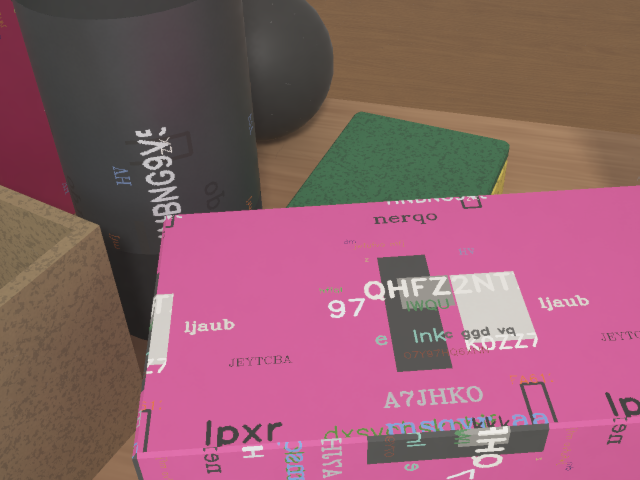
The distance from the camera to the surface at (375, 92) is 181.9cm.
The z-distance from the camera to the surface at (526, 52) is 194.1cm.
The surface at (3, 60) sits 26.3cm from the camera.
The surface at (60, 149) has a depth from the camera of 22.5cm.
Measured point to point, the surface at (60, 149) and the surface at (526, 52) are 186.3cm apart.
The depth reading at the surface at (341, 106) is 37.2cm.
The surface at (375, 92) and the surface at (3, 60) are 159.8cm apart.
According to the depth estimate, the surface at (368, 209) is 19.8cm from the camera.
